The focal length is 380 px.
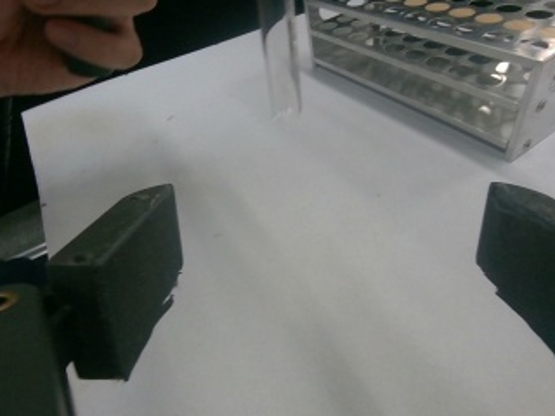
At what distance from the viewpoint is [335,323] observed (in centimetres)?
19.5

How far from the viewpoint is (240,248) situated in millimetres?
244

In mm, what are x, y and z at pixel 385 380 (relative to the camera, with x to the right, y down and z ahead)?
(50, 79, 170)

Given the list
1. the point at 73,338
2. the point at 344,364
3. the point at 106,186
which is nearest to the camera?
the point at 73,338

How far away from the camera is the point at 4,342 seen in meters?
0.058

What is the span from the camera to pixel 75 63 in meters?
0.202

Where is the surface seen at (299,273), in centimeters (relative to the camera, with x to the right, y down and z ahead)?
(1.3, 3.8, 22.2)

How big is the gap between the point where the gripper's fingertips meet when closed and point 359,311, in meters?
0.102

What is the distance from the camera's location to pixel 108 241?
0.075m

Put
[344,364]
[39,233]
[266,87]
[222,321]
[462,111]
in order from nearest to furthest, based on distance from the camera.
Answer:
1. [344,364]
2. [222,321]
3. [462,111]
4. [266,87]
5. [39,233]

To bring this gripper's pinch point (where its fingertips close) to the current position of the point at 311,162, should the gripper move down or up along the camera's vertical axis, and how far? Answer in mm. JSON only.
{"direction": "up", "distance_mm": 42}

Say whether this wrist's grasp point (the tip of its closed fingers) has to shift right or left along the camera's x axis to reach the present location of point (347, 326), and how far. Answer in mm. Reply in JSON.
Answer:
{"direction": "right", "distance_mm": 20}

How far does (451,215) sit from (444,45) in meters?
0.140

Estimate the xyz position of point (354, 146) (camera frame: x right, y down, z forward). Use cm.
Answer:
(6.2, -5.0, 30.0)

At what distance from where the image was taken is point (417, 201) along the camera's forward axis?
0.245 meters

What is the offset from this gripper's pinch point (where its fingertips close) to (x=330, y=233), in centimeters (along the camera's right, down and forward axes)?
(1.8, 1.0, 12.8)

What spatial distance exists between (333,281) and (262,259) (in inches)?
1.88

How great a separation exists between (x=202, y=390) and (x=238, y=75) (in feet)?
1.122

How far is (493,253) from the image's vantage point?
0.281ft

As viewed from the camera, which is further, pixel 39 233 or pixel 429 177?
pixel 39 233

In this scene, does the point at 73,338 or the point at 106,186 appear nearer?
the point at 73,338

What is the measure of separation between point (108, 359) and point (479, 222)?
0.715 feet

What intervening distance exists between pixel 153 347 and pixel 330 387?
96 millimetres

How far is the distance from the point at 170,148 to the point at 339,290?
21.2 cm

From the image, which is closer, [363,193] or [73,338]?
[73,338]

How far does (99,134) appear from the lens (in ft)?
1.257

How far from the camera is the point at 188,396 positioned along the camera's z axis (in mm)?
183
